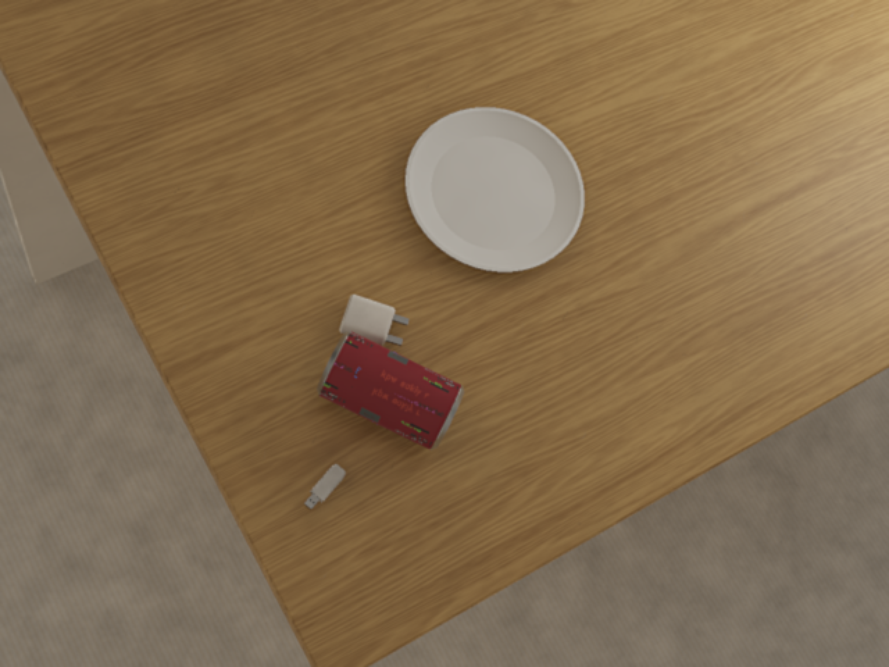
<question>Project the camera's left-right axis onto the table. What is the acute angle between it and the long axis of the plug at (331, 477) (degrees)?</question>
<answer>52</answer>
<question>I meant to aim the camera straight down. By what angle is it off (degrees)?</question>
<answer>23</answer>
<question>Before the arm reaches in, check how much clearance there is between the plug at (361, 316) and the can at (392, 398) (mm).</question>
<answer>13</answer>
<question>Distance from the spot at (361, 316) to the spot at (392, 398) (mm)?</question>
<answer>106</answer>
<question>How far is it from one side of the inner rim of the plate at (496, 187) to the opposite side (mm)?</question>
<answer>178</answer>
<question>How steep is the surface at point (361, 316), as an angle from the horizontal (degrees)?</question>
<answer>0</answer>
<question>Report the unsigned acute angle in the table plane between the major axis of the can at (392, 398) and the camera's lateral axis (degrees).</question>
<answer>24</answer>
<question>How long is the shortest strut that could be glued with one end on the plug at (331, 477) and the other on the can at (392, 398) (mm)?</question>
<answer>49</answer>
